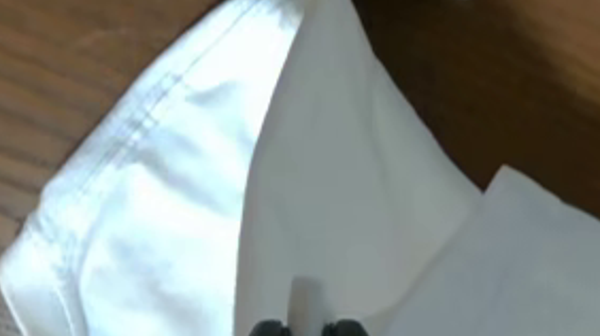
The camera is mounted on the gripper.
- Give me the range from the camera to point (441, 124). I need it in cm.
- 24.6 cm
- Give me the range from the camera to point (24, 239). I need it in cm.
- 24.0 cm
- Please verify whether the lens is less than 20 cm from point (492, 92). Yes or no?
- No
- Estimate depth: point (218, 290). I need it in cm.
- 24.1 cm
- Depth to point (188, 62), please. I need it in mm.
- 231 mm
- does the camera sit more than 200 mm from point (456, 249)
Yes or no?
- Yes
